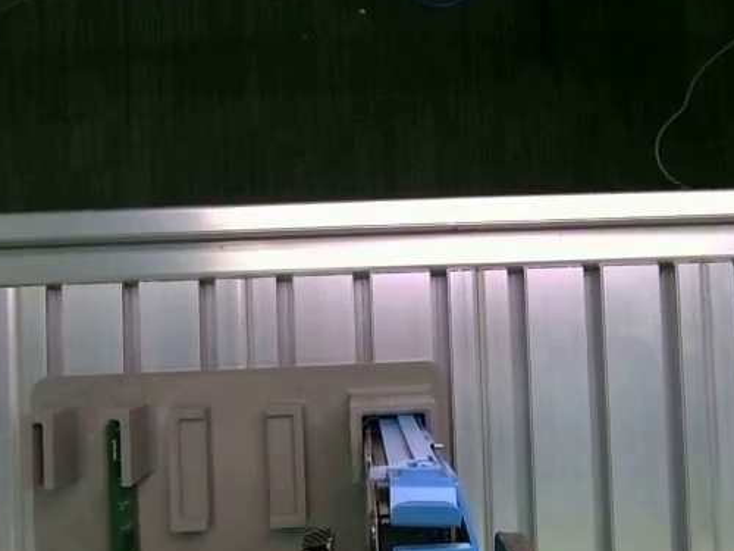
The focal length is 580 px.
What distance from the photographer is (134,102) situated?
1142 millimetres

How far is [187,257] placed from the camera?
296 mm

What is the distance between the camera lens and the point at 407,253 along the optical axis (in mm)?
298

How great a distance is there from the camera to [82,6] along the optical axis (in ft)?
3.782

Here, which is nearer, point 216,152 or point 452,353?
point 452,353

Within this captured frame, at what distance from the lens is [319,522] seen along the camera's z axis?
27.6cm

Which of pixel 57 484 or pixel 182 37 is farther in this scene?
pixel 182 37

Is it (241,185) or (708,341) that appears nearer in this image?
(708,341)

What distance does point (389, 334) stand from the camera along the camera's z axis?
0.967 feet

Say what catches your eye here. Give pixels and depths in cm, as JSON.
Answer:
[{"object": "grey holder", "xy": [222, 401], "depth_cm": 28.3}, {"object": "slatted table", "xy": [640, 378], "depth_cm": 29.5}, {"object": "disk", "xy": [423, 525], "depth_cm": 14.1}]

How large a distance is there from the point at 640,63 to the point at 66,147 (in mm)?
1134

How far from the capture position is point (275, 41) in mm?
1146

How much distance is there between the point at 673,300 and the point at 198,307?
0.801 feet

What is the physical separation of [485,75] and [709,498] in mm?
989

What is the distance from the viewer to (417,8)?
114.8 cm

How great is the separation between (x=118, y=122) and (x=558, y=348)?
107.8 centimetres

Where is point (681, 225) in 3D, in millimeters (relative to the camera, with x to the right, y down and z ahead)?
(164, -26, 299)

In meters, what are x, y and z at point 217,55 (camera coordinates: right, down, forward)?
(-0.290, -0.428, 1.146)
